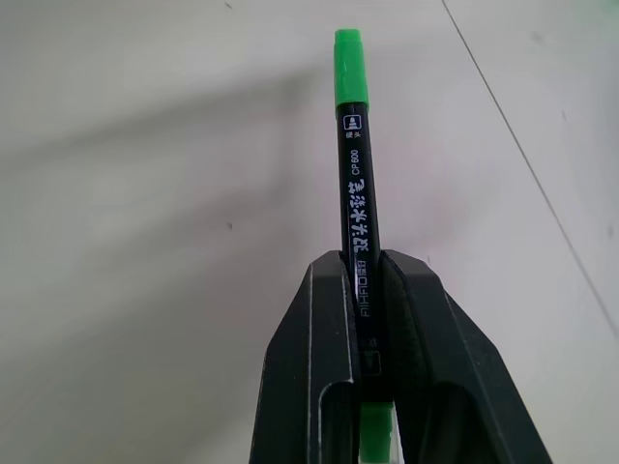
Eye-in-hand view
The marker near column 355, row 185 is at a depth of 10cm.
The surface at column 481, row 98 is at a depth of 22cm.
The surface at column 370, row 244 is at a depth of 9cm.
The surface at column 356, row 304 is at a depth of 8cm.
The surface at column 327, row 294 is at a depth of 7cm.
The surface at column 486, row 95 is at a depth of 22cm.
